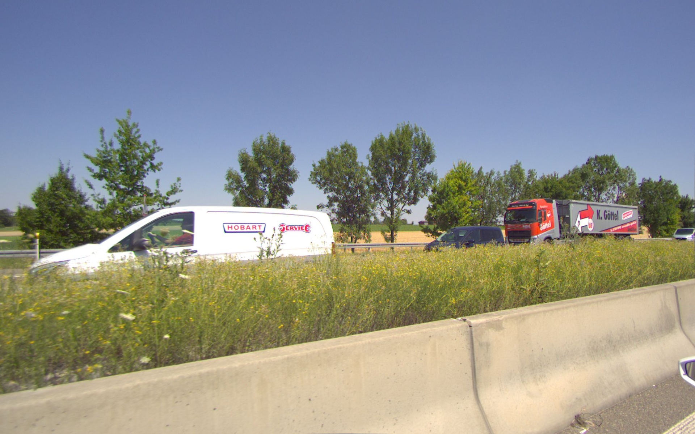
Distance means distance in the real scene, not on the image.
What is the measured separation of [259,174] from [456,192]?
18.4m

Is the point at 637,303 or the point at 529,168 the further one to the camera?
the point at 529,168

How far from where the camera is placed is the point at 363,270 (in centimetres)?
350

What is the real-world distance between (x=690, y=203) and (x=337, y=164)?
232 feet

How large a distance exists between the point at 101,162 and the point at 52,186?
8.56ft

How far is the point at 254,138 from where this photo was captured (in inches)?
979

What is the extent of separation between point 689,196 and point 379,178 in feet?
213

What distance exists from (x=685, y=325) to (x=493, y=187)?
3790cm

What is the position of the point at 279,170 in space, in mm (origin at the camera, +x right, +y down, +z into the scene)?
(-4787, -3222, 24247)

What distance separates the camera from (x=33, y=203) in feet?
62.1

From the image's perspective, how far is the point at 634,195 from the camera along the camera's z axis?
194ft

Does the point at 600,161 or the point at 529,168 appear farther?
the point at 600,161

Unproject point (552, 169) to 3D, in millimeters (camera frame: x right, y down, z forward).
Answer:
(23840, -5641, 41934)

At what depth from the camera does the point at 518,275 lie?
4276 millimetres

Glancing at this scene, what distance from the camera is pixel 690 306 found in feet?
14.8

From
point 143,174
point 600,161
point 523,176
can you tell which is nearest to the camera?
point 143,174

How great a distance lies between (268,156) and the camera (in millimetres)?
24839

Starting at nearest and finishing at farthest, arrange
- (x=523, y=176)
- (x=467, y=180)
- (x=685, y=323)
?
(x=685, y=323) < (x=467, y=180) < (x=523, y=176)

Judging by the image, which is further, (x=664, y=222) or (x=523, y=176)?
(x=664, y=222)

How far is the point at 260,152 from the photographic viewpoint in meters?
24.0

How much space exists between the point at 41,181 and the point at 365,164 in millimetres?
20660

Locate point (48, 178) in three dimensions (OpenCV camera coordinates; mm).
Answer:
(-16039, -2092, 18961)

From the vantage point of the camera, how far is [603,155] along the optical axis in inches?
1806
